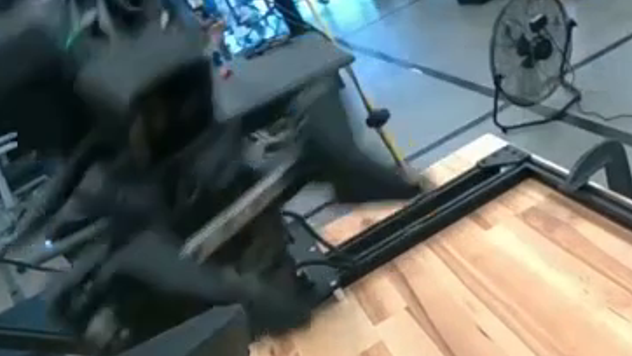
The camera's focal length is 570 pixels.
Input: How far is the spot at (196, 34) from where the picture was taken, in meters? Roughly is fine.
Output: It's about 0.27 m away.
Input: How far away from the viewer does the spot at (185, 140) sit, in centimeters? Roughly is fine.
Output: 28 cm or so.
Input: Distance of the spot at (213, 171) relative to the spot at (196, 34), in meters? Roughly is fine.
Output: About 0.06 m.
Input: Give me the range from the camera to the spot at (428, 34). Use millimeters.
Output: Around 4951 mm.
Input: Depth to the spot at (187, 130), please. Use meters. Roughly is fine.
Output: Looks like 0.28 m.
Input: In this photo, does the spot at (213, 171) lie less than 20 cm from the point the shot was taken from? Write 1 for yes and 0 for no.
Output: 0
